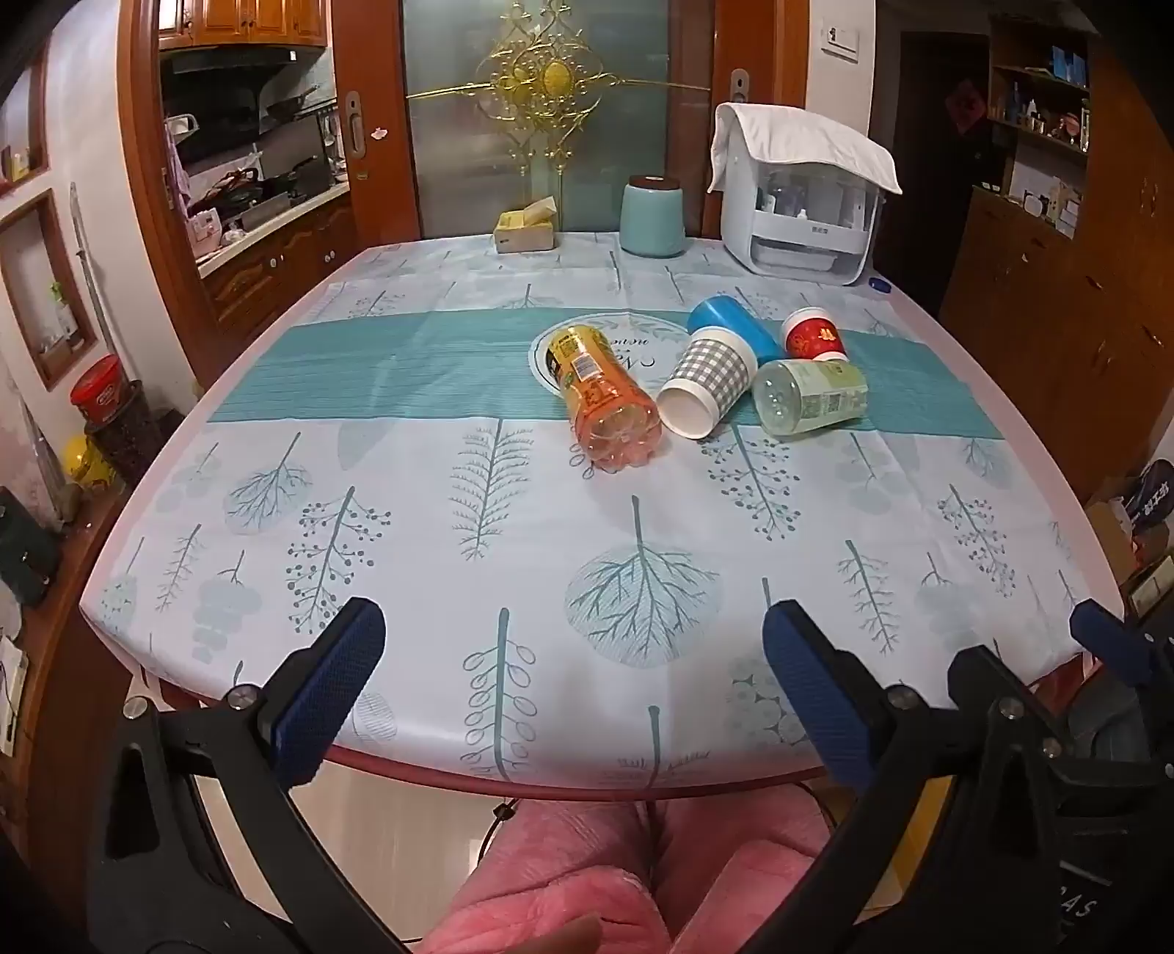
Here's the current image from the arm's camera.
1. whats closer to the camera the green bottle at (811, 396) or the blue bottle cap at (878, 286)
Looks like the green bottle.
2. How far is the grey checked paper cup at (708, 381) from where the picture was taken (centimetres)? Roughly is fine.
Its depth is about 38 cm.
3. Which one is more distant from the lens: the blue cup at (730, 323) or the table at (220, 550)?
That's the blue cup.
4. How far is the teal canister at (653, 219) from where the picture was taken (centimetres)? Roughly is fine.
It's 71 cm away.
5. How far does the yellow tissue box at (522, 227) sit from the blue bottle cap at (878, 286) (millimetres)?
Roughly 761 mm in a straight line.
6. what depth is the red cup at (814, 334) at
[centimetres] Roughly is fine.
It's roughly 44 cm from the lens.
